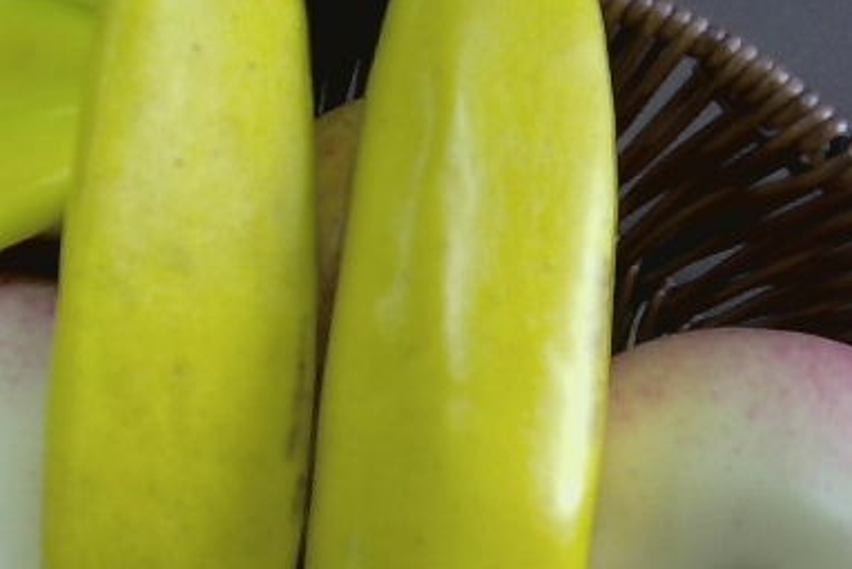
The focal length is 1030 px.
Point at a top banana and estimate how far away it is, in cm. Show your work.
Pixel: (469, 353)
Opposite edges: (327, 369), (600, 394)
Span in pixels = √((600 - 327)² + (394 - 369)²) = 274 px
Physical span ≈ 3.7 cm
Distance = focal length × physical span / span in pixels = 1030 × 3.7 / 274 = 13.9 cm
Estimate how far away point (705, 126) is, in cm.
19.3
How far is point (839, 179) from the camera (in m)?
0.181
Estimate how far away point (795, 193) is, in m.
0.188
